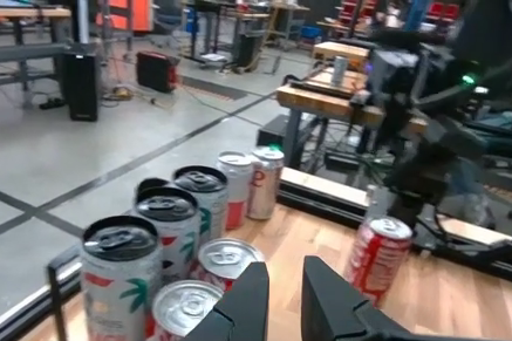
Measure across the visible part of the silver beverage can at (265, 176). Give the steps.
Physical span: about 13.0 cm
Opposite edges: (262, 219), (268, 147)
Span in pixels = sqrt((268 - 262)^2 + (219 - 147)^2) = 72 px
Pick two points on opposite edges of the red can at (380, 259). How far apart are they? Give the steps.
Physical span: about 6.2 cm
Opposite edges: (354, 246), (398, 268)
Span in pixels = sqrt((398 - 354)^2 + (268 - 246)^2) = 49 px
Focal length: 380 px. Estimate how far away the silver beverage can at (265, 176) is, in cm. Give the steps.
Depth = focal length * physical span / span in pixels = 380 * 13.0 / 72 = 68.6 cm
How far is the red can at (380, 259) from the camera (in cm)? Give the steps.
Depth = focal length * physical span / span in pixels = 380 * 6.2 / 49 = 48.1 cm
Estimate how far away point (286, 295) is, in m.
0.537
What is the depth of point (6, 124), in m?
3.052
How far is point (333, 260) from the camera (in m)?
0.624
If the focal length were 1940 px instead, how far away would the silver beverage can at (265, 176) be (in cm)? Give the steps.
Depth = focal length * physical span / span in pixels = 1940 * 13.0 / 72 = 350.3 cm
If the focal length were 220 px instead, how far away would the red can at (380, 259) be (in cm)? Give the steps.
Depth = focal length * physical span / span in pixels = 220 * 6.2 / 49 = 27.8 cm
